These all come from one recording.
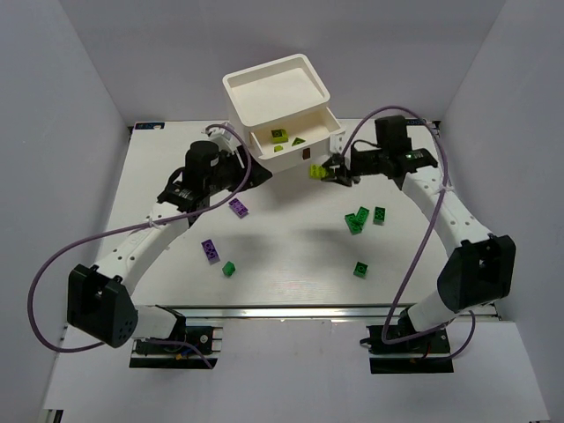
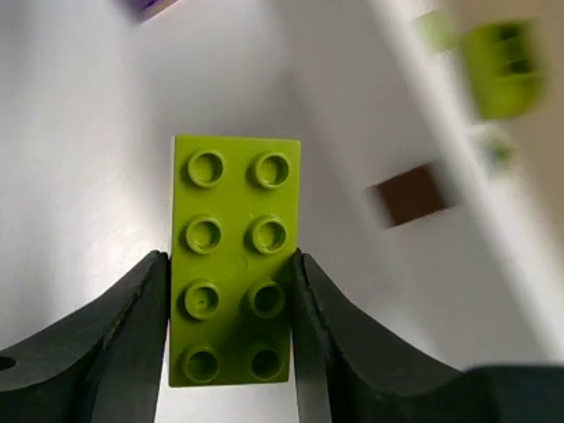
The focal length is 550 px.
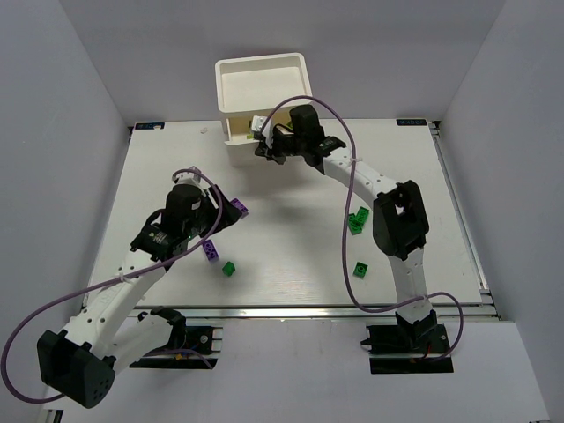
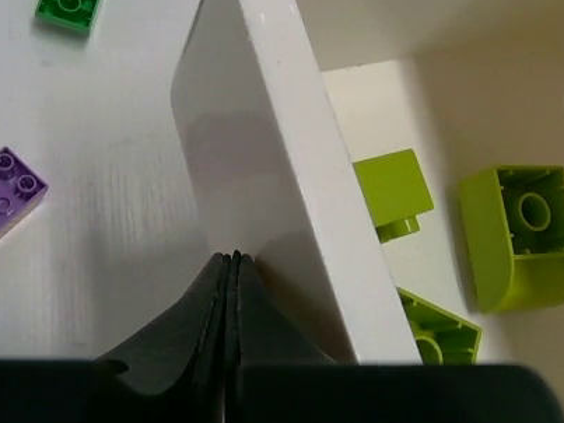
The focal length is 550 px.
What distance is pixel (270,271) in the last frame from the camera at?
Approximately 13.7cm.

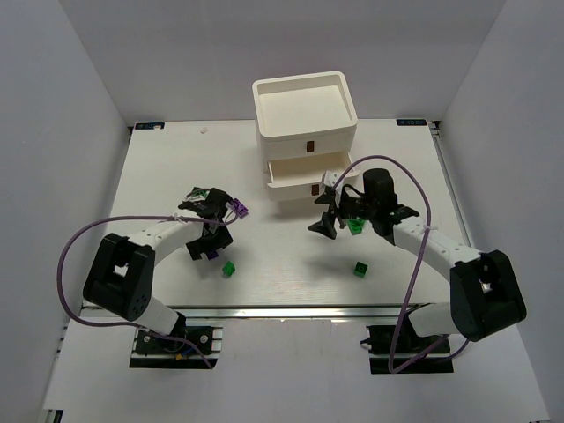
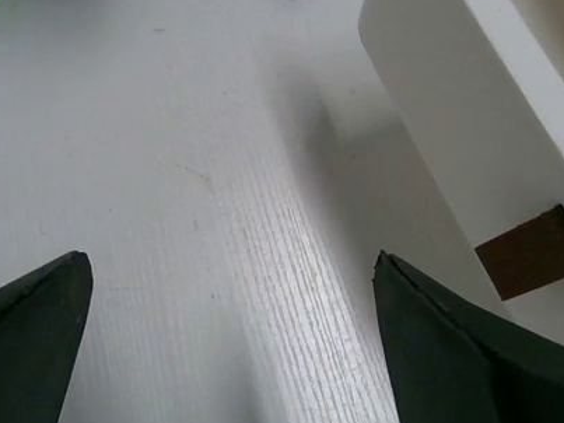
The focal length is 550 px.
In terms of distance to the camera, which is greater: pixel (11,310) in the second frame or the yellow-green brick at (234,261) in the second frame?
Pixel (11,310) in the second frame sits farther back.

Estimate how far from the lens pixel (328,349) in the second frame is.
8.5cm from the camera.

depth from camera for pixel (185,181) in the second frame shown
Around 13.1cm.

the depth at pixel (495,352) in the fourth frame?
20.0cm, roughly.

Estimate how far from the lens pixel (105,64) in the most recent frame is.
Its depth is about 31.6cm.

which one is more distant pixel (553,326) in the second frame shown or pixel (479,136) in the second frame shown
That would be pixel (479,136) in the second frame shown.

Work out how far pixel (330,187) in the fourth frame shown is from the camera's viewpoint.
About 11.7cm from the camera.

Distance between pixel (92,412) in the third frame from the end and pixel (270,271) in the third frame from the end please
About 10.3cm, straight-line.

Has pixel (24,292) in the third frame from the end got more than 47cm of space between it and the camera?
no

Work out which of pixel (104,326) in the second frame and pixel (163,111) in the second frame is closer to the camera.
Going with pixel (104,326) in the second frame.

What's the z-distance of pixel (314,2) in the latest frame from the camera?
The depth is 34.3cm.

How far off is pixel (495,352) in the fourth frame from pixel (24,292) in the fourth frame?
approx 23.1cm

